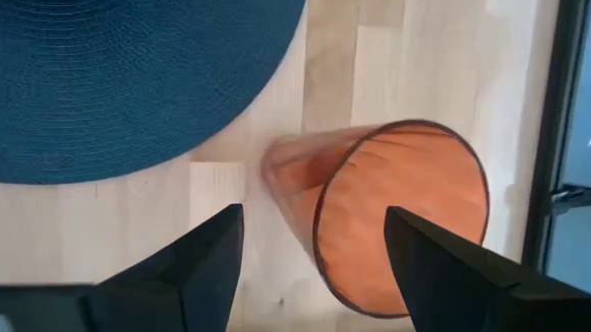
Q1. Give the depth of the spot at pixel (x=449, y=287) relative to the camera.
A) 7.2 cm
B) 2.0 cm
C) 3.8 cm
A1. A

Q2. What's the distance from my viewpoint to the spot at pixel (x=492, y=315)?
A) 11.2 cm
B) 3.2 cm
C) 1.7 cm
D) 6.0 cm
A2. D

Q3. Pick the farther one: the spot at pixel (x=461, y=314) or the spot at pixel (x=245, y=29).
A) the spot at pixel (x=245, y=29)
B) the spot at pixel (x=461, y=314)
A3. A

Q4. Now determine: the spot at pixel (x=495, y=237) or the spot at pixel (x=55, y=232), which is farther from the camera?
A) the spot at pixel (x=495, y=237)
B) the spot at pixel (x=55, y=232)
A4. A

Q5. Let me know the depth of the spot at pixel (x=17, y=51).
A) 38.6 cm
B) 21.9 cm
A5. B

